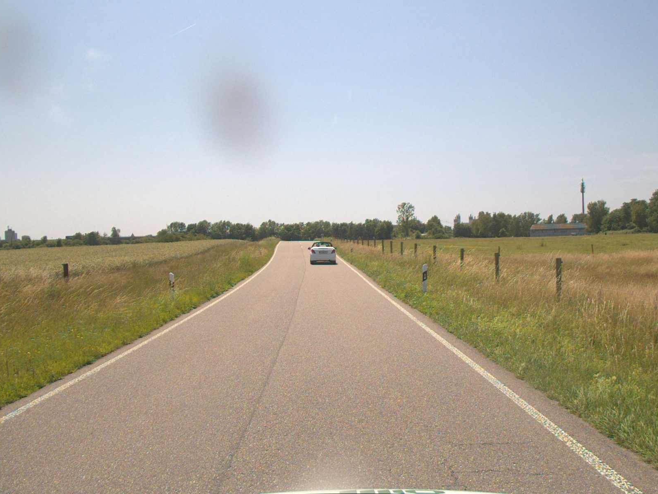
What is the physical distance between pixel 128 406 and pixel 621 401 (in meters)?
4.78

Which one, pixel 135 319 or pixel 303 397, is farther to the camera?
pixel 135 319

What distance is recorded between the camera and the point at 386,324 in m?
13.3

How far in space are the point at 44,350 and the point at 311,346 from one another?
3925 millimetres

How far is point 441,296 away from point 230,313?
547 centimetres

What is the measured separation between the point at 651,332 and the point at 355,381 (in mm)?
5357

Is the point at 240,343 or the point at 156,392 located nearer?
the point at 156,392

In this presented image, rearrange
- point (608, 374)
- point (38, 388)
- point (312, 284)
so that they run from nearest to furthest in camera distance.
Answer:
point (608, 374), point (38, 388), point (312, 284)

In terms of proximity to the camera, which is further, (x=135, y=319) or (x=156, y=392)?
(x=135, y=319)

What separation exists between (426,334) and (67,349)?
5.82 m

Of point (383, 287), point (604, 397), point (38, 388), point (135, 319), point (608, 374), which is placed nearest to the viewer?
point (604, 397)

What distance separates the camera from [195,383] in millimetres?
7868

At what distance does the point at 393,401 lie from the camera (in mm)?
6617

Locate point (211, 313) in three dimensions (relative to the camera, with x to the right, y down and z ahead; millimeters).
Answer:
(-2915, 1585, 16636)

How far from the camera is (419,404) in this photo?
6.47m

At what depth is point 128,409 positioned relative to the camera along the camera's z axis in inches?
268

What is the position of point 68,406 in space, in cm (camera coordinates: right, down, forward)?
(-276, 161, 720)

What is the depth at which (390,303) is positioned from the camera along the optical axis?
18.0 metres

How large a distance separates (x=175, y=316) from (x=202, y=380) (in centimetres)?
833

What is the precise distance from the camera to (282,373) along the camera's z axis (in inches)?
324

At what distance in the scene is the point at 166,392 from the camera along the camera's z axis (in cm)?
747

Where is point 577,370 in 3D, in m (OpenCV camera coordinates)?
(2.84, 1.34, 7.50)

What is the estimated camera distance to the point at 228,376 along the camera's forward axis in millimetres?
8248
